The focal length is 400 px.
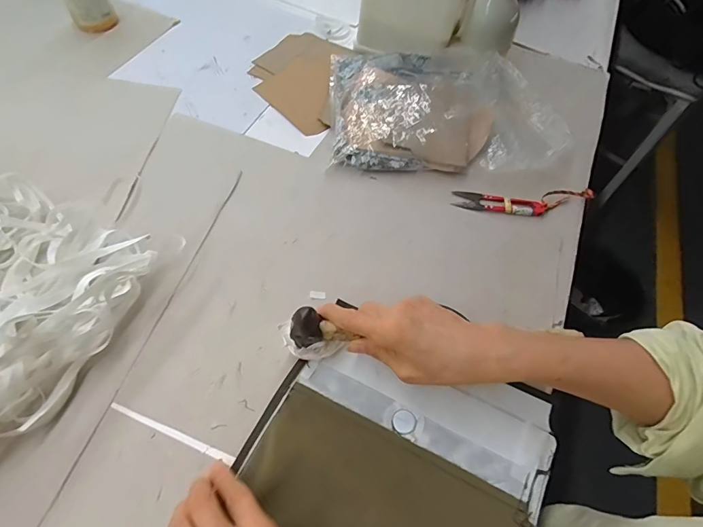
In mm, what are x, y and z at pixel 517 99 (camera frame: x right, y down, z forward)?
(253, -250, 613)

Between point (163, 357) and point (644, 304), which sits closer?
point (163, 357)

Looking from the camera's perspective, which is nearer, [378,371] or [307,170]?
[378,371]

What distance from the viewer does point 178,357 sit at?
1.288ft

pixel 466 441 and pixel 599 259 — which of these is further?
pixel 599 259

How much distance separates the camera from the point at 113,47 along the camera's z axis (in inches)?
25.87

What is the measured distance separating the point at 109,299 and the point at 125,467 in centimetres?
15.2

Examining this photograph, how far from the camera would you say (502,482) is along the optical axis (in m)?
0.338

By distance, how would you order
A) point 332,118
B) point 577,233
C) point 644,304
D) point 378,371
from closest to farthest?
1. point 378,371
2. point 577,233
3. point 332,118
4. point 644,304

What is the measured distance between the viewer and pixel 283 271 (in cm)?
45.2

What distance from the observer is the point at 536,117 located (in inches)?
23.68

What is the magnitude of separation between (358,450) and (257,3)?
2.599 ft

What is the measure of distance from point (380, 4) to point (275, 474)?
65.5 centimetres

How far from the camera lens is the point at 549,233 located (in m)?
0.505

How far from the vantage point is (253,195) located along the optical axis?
1.666 feet

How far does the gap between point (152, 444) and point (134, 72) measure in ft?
1.796

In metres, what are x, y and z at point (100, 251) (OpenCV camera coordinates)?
(-0.245, -0.012, 0.393)

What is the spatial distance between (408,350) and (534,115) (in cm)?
46.6

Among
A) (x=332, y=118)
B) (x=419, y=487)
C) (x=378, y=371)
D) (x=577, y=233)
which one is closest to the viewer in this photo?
(x=419, y=487)

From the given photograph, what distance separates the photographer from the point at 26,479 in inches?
12.94

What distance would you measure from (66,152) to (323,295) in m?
0.372

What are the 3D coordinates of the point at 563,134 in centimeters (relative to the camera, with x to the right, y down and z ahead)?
(30.4, -18.5, 57.5)

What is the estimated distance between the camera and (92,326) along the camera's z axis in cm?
35.7
